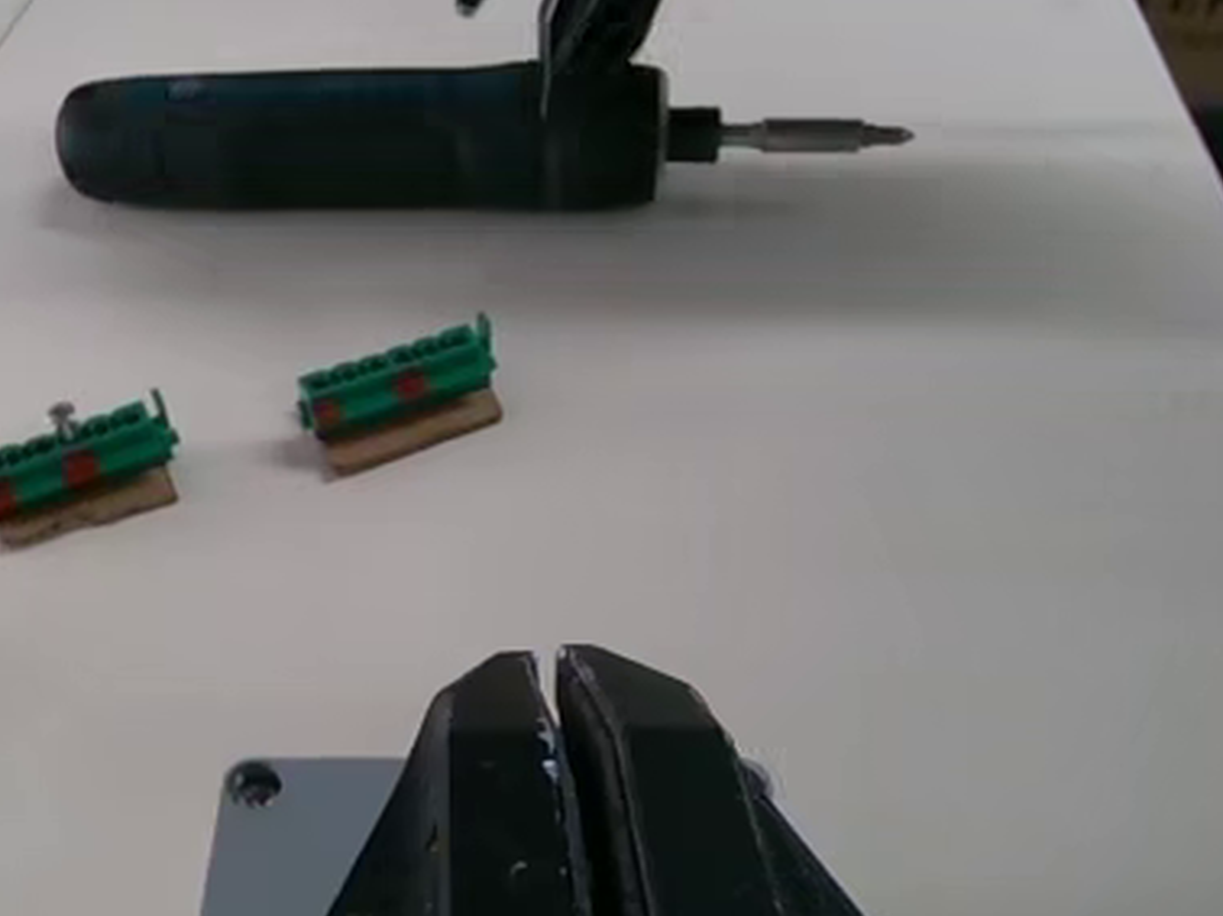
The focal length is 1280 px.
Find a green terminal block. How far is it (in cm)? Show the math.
Position in the image: (363, 396)
Opposite edges: (298, 416), (491, 350)
Apparent size = sqrt((491 - 298)**2 + (416 - 350)**2) = 204 px
True size ~ 5.0 cm
Distance from the camera = focal length * true size / apparent size = 1280 * 5.0 / 204 = 31.4 cm
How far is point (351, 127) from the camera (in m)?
0.355
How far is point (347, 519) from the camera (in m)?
0.295
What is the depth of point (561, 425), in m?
0.310
